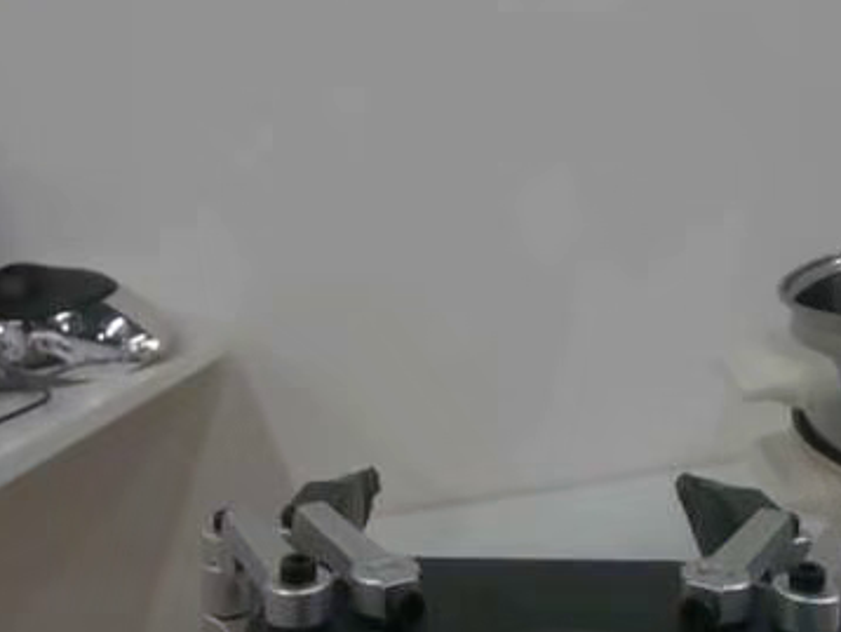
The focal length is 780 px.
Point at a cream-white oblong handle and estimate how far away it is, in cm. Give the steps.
Position in the image: (783, 372)
Opposite edges: (727, 371), (837, 371)
Span in the image = 837 - 727 = 110 px
Physical span ≈ 5.1 cm
Distance from the camera = focal length * physical span / span in the image = 780 * 5.1 / 110 = 36.2 cm
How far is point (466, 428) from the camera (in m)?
0.768
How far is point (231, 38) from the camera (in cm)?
74.3
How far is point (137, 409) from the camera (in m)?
0.806
